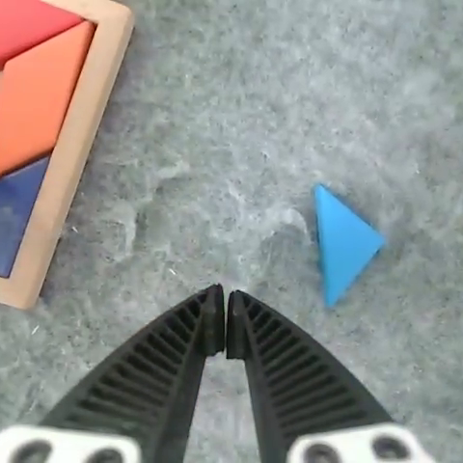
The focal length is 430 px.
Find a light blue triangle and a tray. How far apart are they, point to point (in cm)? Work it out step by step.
Light blue triangle: pixel (344, 242), depth ~ 17.1 cm
Tray: pixel (67, 184), depth ~ 16.5 cm
Gap across the image ~ 10.8 cm
Depth gap = 17.1 - 16.5 = 0.6 cm
Straight-line distance = sqrt(gap across the image**2 + depth gap**2) = sqrt(10.8**2 + 0.6**2) = 10.8 cm
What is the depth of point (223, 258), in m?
0.176
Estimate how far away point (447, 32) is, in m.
0.178
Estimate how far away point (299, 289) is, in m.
0.178
